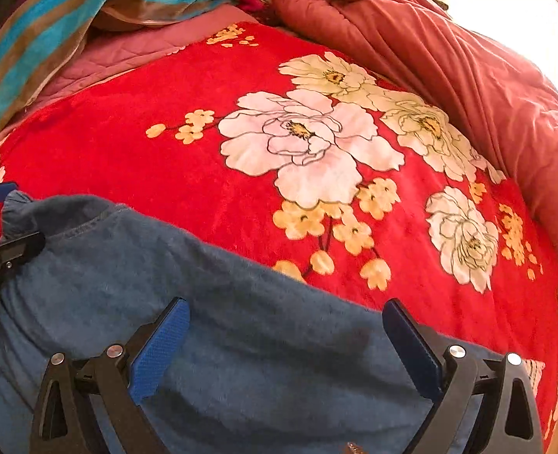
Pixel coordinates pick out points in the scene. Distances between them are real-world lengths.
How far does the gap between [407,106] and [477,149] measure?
0.140 meters

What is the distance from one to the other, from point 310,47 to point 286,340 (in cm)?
42.7

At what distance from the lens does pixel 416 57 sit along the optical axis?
0.270 meters

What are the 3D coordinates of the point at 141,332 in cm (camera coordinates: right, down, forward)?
(-5.3, 4.0, 7.3)

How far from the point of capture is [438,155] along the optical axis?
0.735 ft

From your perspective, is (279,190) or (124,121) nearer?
(279,190)

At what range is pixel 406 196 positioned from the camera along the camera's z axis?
179 millimetres

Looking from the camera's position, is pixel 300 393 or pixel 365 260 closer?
pixel 300 393

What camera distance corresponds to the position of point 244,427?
7.8 cm

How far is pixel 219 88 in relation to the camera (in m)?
0.226

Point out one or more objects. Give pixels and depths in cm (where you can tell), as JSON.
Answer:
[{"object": "pants", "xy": [250, 344], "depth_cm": 10.0}, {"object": "rolled salmon-red quilt", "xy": [463, 69]}, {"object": "blanket", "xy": [134, 142], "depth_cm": 16.9}]

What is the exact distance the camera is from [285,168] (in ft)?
0.567

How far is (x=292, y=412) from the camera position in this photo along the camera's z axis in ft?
0.282

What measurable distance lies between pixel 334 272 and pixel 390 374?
0.229ft

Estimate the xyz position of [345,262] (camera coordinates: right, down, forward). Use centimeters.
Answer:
(4.1, 2.1, 14.1)

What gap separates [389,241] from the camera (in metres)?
0.154

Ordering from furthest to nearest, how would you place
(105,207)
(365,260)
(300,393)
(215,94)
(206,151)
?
(215,94), (206,151), (365,260), (105,207), (300,393)
